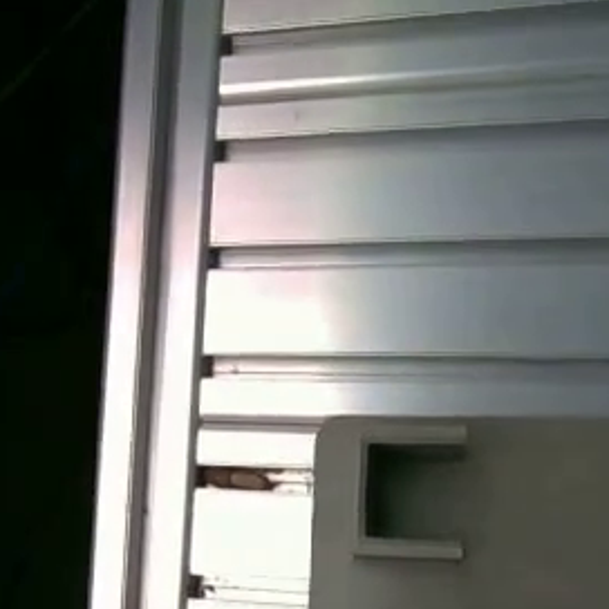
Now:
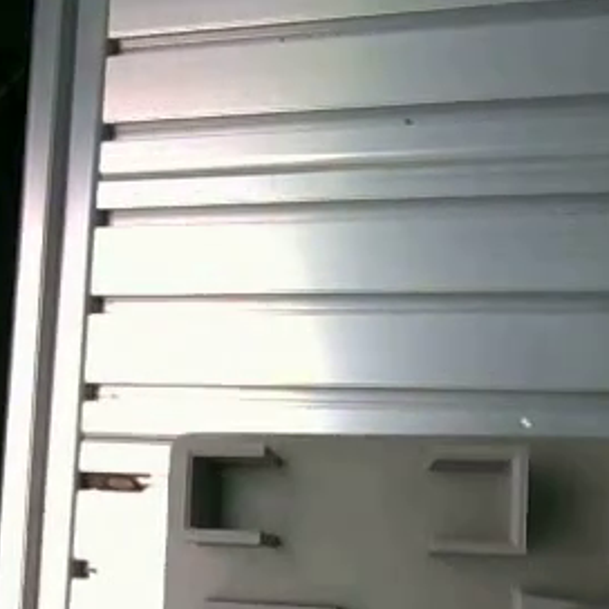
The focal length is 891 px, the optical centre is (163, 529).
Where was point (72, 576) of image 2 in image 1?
[187, 594]
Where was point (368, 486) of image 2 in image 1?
[581, 484]
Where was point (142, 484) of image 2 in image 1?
[274, 481]
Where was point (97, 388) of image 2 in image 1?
[217, 362]
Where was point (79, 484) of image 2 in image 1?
[196, 481]
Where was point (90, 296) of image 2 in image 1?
[208, 249]
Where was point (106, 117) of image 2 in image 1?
[225, 31]
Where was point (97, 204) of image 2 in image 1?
[215, 138]
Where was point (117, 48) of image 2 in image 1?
out of view
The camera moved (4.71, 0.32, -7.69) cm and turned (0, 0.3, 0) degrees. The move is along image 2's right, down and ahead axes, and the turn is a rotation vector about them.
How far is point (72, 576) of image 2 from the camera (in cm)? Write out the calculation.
Match in image 1: (187, 594)
Lens distortion: small
Corrected for the turn = (187, 594) rotated by (0, -0.3, 0) degrees = (182, 594)
Disparity in x = 182 - 72 = 110 px
Pixels from centre = 182 - 163 = 19 px
Depth = (focal length * move right - pixels from centre * move ahead) / disparity = (891 * 4.71 - 19 * (-7.69)) / 110 = (4196.61 - (-146.11)) / 110 = 4342.72 / 110 = 39.5 cm
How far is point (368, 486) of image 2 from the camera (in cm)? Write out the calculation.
Match in image 1: (581, 484)
Lens distortion: small
Corrected for the turn = (581, 484) rotated by (0, -0.3, 0) degrees = (575, 484)
Disparity in x = 575 - 368 = 207 px
Pixels from centre = 575 - 163 = 412 px
Depth = (focal length * move right - pixels from centre * move ahead) / disparity = (891 * 4.71 - 412 * (-7.69)) / 207 = (4196.61 - (-3168.28)) / 207 = 7364.89 / 207 = 35.6 cm
